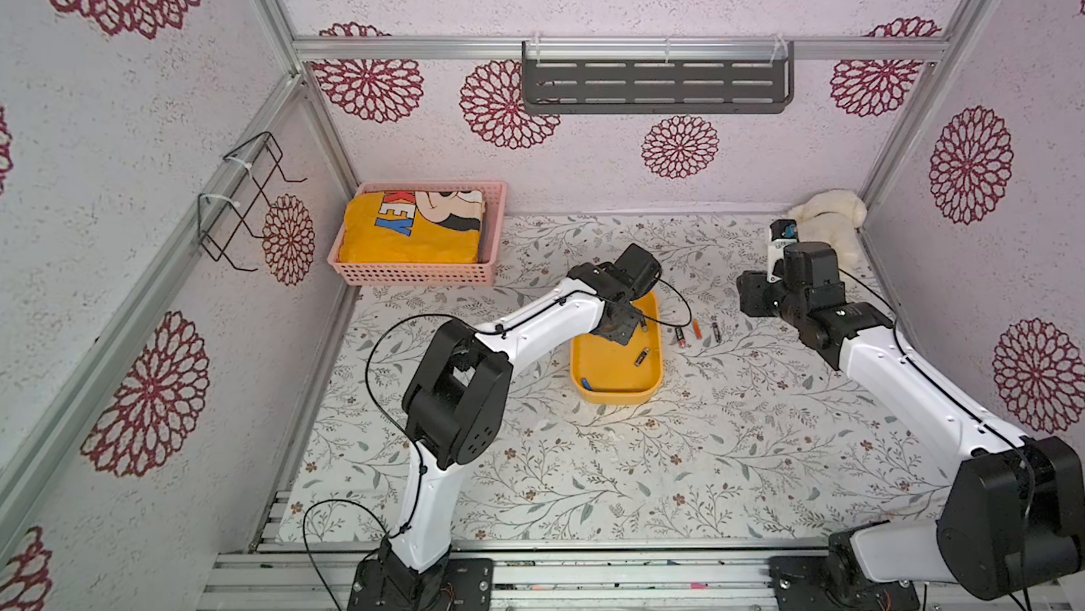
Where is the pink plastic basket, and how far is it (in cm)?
(390, 232), 109.2 cm
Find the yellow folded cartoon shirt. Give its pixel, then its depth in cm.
(445, 226), 112.8 cm
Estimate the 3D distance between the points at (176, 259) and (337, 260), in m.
0.39
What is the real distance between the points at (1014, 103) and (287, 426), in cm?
136.6
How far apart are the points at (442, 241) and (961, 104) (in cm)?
102.7
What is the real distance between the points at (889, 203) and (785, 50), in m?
0.50
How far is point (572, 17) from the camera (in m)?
0.93
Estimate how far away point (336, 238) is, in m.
1.09
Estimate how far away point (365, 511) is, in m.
0.71
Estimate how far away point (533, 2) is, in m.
0.90
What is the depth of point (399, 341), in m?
1.02
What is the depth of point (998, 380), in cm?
87.5
